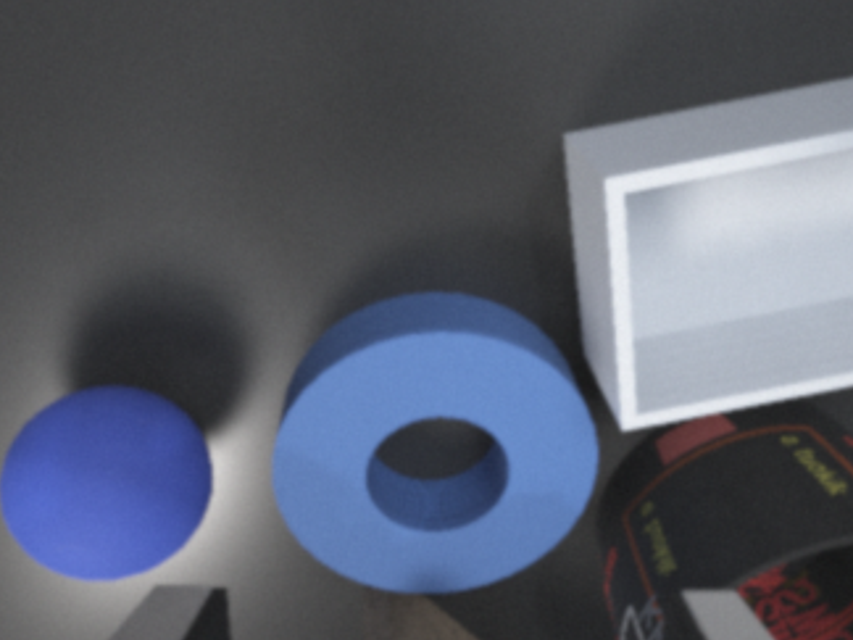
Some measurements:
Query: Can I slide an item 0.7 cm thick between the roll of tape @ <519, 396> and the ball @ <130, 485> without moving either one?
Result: Yes.
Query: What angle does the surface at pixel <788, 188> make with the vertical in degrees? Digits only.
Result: 90
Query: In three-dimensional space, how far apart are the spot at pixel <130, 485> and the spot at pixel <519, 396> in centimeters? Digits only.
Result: 7.7
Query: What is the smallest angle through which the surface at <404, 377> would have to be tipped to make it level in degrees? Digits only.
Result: 0
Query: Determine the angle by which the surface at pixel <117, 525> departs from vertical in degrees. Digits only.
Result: 67
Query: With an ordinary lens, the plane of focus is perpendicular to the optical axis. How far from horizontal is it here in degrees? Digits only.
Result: 26
